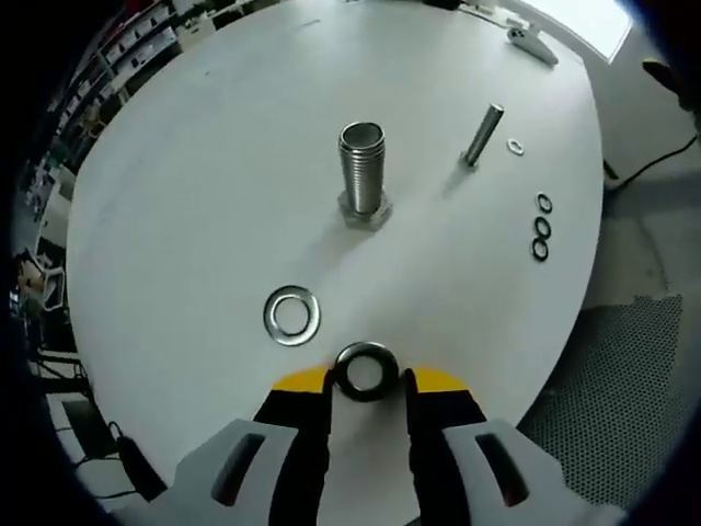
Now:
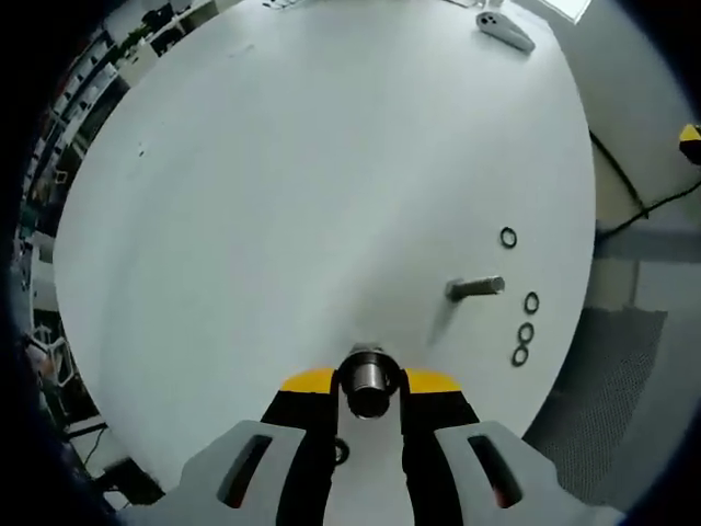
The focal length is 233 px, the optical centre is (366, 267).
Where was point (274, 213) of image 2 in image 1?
[317, 97]
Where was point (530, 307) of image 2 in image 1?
[544, 206]
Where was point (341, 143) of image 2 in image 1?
[380, 71]
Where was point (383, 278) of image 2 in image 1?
[401, 140]
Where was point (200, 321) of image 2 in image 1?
[218, 166]
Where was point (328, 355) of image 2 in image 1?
[333, 189]
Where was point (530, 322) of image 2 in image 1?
[546, 219]
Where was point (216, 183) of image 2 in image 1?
[273, 84]
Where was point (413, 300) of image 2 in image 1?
[426, 159]
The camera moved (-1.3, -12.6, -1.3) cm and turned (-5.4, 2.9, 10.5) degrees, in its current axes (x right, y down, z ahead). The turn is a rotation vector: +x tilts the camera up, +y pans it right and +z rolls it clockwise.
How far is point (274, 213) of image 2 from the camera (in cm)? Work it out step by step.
Match in image 1: (317, 97)
Lens distortion: too large to triangulate
Depth by eye ≈ 17.3 cm
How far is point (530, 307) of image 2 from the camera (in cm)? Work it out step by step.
Match in image 1: (544, 206)
Lens distortion: too large to triangulate
Depth by eye ≈ 16.3 cm
